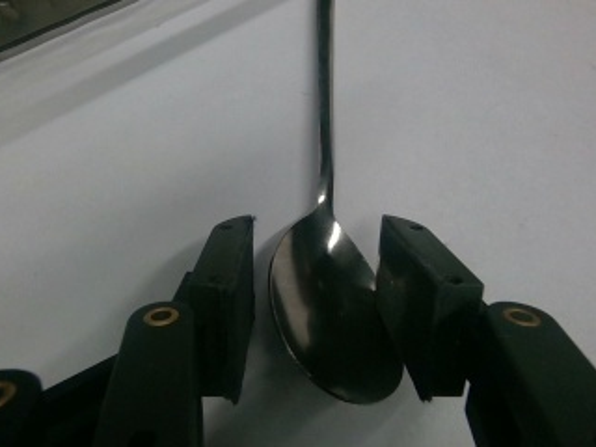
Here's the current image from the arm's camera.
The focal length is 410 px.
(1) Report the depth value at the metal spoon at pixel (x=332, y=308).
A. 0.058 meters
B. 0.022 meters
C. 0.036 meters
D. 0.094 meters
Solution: D
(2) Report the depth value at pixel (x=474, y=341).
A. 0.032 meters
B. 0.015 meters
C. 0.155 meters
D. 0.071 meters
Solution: D
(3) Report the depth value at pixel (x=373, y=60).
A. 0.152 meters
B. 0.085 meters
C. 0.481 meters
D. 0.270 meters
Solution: A
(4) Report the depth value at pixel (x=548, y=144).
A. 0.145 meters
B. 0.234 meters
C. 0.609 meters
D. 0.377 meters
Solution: A
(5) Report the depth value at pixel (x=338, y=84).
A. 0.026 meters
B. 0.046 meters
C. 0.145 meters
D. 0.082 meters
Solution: C
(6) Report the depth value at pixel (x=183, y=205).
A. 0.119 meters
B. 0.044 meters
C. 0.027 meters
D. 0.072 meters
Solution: A
